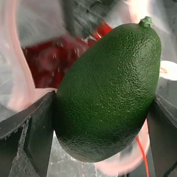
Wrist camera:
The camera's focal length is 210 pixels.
<question>For my lab report, what is the width of the avocado @ column 109, row 93 (centimetres)? Leave out the unit.</question>
<answer>5.3</answer>
<question>How big is the avocado @ column 109, row 93 along its longest side (centimetres)? Leave out the unit.</question>
<answer>9.1</answer>
